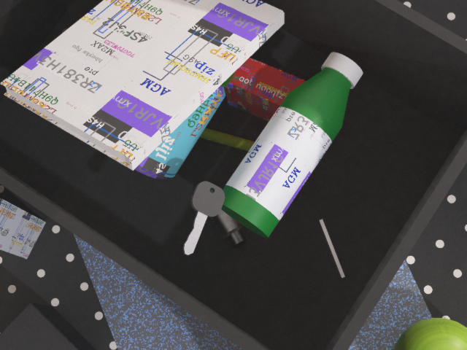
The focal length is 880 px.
The z-distance from the camera to pixel (9, 217) is 69cm.
A straight line from pixel (65, 16) to the key at (204, 209) would be 28cm long.
Of the bottle at (290, 146) and pixel (65, 16), the lower depth value goes to the bottle at (290, 146).
The z-distance from the camera to the book at (139, 68) is 62cm.
Pixel (101, 233) appears at a camera distance of 77cm.
The key at (204, 209) appears at a camera distance of 64cm.
From where the picture was taken, pixel (351, 205) is about 76cm away.
